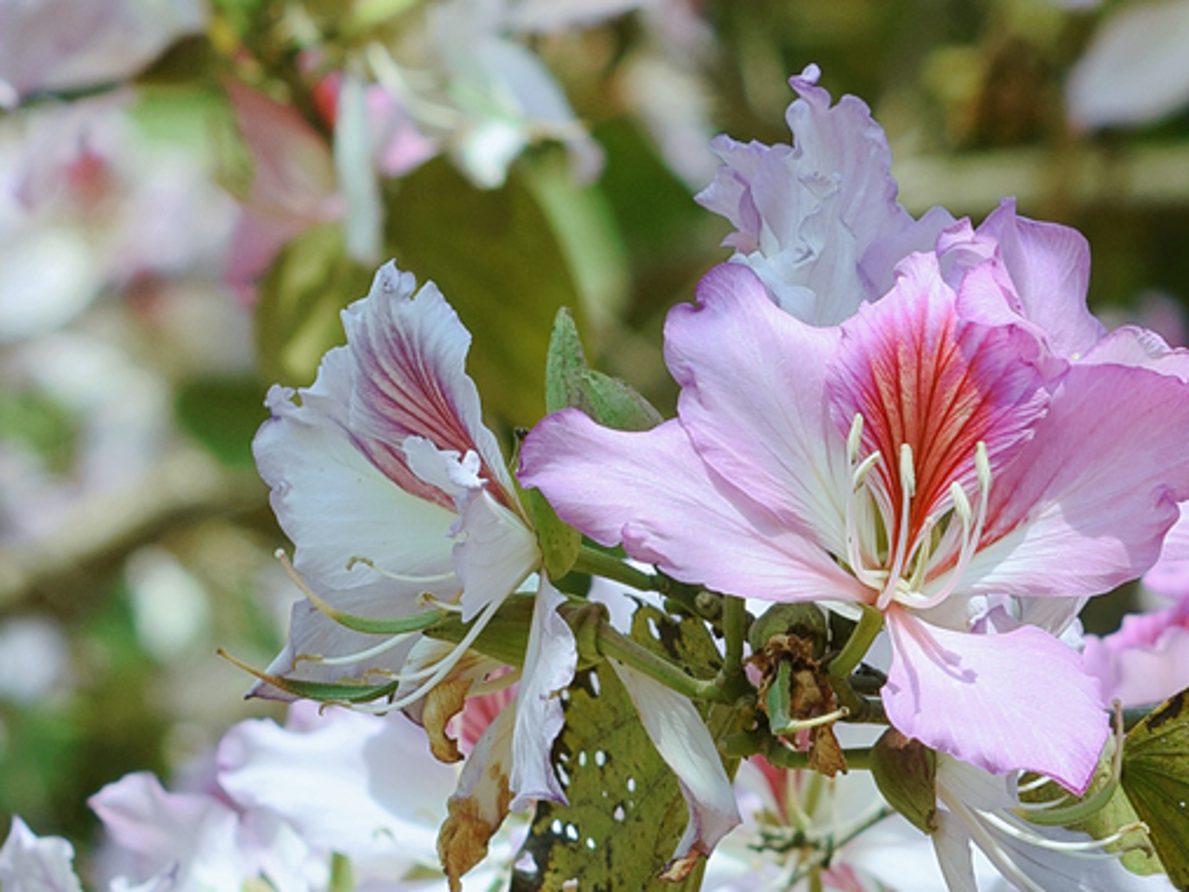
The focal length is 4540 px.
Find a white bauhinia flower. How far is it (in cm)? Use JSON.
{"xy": [413, 552], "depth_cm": 57.1}
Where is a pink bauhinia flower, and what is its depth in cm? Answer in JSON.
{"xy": [932, 477], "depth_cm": 55.2}
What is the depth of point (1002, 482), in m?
0.552
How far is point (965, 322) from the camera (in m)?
0.546
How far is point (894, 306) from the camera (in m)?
0.544
